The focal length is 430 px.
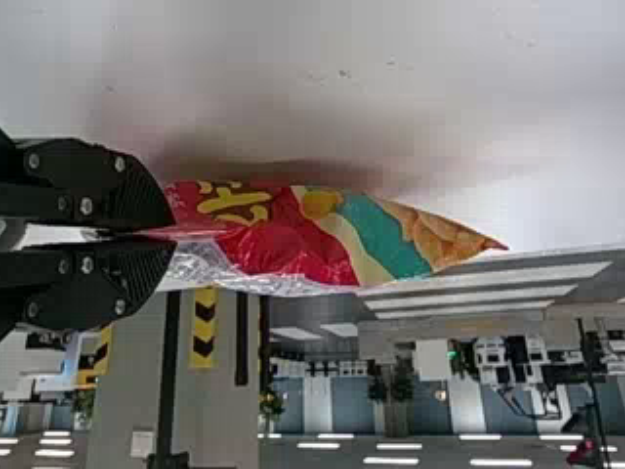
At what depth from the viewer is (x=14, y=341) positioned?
5.44 m

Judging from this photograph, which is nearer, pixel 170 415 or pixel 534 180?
pixel 534 180

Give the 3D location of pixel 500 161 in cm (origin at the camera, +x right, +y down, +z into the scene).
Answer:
(13.5, -5.3, 30.6)

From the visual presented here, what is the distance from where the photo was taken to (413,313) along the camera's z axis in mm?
5901

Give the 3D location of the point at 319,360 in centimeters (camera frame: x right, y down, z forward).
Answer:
(21.9, 413.0, 1392.4)

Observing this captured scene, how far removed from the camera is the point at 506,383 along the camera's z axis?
8.87m

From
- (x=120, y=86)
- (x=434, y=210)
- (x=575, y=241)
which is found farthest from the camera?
(x=575, y=241)

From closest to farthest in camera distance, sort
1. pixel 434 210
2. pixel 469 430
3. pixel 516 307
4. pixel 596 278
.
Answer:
pixel 434 210, pixel 596 278, pixel 516 307, pixel 469 430

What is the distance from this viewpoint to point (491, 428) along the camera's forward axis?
12.64m

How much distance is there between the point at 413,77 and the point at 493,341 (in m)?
9.10

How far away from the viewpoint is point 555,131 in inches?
10.69

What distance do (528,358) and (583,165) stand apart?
903.9 cm

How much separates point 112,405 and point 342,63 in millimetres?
2585

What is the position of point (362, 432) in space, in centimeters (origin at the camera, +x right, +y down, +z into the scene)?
(154.3, 616.7, 1319.8)

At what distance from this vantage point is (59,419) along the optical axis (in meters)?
12.01

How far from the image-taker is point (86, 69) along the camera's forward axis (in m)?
0.20

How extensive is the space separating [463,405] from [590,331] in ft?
26.70

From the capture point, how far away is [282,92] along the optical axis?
0.23 m

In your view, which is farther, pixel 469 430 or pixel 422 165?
pixel 469 430

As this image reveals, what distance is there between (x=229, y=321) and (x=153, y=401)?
61.2cm

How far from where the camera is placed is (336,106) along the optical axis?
0.24m

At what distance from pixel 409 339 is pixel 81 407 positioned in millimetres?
8671

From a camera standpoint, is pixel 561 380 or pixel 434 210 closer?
pixel 434 210
